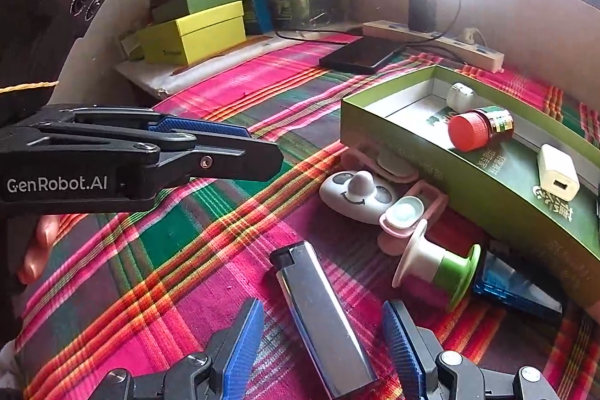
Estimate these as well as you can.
the silver flash drive located at x=328, y=336 width (real) = 2.0 cm
distance from camera to the silver flash drive located at x=328, y=336 = 10.8 cm
distance from camera to the white charger located at x=558, y=176 = 14.9 cm
